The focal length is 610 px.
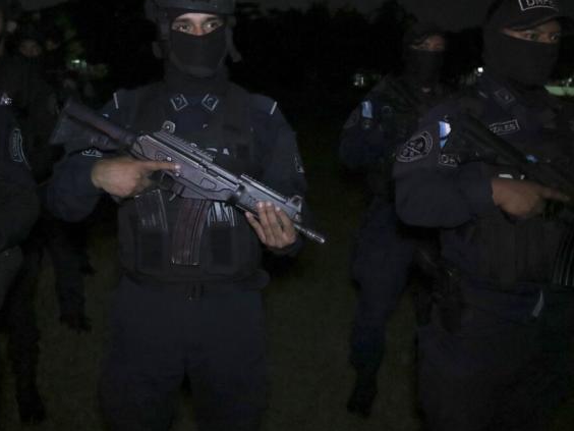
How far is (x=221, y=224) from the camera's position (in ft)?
8.45

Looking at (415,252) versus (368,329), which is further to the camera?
(368,329)

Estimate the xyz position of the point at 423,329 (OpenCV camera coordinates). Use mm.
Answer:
(647, 542, 3054)

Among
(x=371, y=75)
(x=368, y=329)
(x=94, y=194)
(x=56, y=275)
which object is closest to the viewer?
(x=94, y=194)

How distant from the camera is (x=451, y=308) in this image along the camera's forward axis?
2.85 m

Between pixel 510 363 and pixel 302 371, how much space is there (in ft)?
7.83

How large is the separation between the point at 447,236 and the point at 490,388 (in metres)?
0.68

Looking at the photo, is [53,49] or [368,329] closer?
[368,329]

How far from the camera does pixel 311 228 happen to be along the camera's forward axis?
2579mm

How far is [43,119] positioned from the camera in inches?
155

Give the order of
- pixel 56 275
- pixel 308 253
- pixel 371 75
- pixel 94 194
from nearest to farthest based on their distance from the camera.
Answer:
pixel 94 194 → pixel 56 275 → pixel 308 253 → pixel 371 75

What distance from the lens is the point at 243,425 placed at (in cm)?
260

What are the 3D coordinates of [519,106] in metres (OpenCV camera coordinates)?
(1.04, -0.50, 2.87)

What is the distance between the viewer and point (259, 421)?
2.66 m

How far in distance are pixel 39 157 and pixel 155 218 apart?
174 centimetres

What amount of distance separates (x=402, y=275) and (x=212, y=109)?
6.77 ft

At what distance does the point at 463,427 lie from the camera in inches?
111

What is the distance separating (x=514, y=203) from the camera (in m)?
2.66

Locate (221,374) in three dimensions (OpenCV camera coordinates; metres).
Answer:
(-0.28, 0.66, 2.56)

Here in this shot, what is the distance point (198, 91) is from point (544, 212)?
5.21 feet

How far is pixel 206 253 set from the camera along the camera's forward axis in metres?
2.56

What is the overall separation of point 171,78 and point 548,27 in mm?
1742
